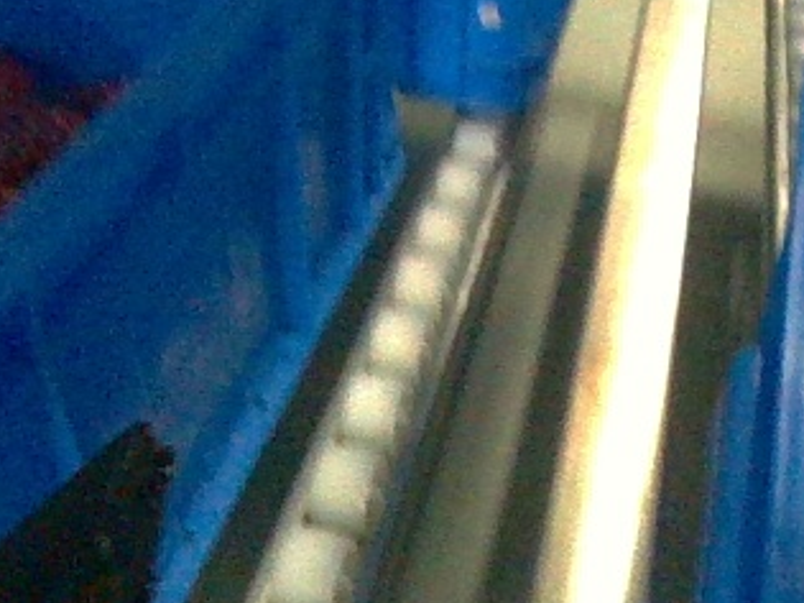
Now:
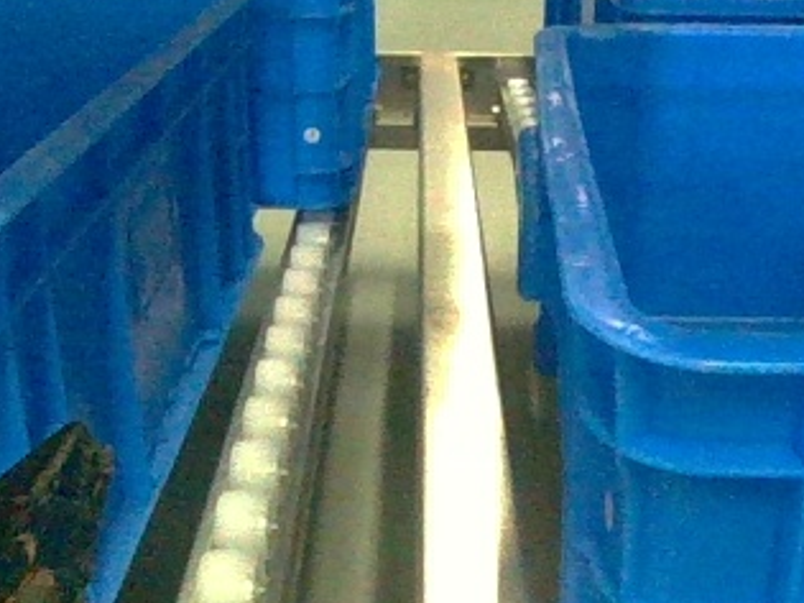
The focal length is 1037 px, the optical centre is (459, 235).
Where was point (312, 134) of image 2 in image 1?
[489, 15]
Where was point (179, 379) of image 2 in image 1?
[240, 428]
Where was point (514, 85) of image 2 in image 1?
out of view
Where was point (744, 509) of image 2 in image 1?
out of view
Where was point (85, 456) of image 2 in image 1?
on the gripper
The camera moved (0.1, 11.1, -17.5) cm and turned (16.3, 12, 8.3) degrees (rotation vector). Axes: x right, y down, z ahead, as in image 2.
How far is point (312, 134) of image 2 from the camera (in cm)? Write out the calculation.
Match in image 1: (489, 15)
Lens distortion: small
With the camera's turn undone = (489, 15) rotated by (-16.3, -12, -8.3) degrees = (260, 326)
Shift in y = 326 - 134 = 192 px
Pixels from centre = 326 - 235 = 91 px
Depth = (focal length * move down - pixels from centre * move ahead) / shift = (1037 * 11.1 - 91 * (-17.5)) / 192 = (11510.7 - (-1592.5)) / 192 = 13103.2 / 192 = 68.2 cm
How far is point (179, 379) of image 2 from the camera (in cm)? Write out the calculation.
Match in image 1: (240, 428)
Lens distortion: small
With the camera's turn undone = (240, 428) rotated by (-16.3, -12, -8.3) degrees = (20, 842)
Shift in y = 842 - 379 = 463 px
Pixels from centre = 842 - 235 = 607 px
Depth = (focal length * move down - pixels from centre * move ahead) / shift = (1037 * 11.1 - 607 * (-17.5)) / 463 = (11510.7 - (-10622.5)) / 463 = 22133.2 / 463 = 47.8 cm
